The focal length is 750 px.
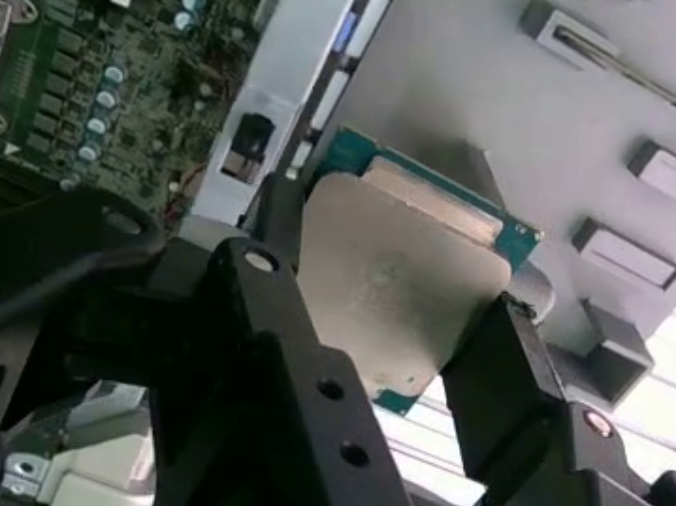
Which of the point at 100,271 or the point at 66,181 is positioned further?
the point at 66,181

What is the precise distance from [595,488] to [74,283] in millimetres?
71

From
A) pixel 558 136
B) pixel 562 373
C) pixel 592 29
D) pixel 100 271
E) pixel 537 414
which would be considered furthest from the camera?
pixel 562 373

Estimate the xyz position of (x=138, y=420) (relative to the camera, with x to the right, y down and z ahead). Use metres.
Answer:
(-0.071, 0.059, 0.260)

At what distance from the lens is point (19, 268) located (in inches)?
3.40

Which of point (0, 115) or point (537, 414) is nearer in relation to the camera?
point (537, 414)

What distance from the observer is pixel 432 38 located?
353 mm

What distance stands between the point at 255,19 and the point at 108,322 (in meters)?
0.259

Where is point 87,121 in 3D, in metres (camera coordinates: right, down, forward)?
(-0.118, -0.062, 0.356)

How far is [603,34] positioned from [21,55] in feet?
0.874

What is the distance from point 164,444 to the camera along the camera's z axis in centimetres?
10.3

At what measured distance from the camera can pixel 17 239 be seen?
0.091m

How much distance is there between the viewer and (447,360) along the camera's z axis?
153 mm

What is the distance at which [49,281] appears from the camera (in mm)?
87

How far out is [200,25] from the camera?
338 millimetres

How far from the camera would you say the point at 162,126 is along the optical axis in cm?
35.8

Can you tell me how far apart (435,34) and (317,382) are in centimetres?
29.5

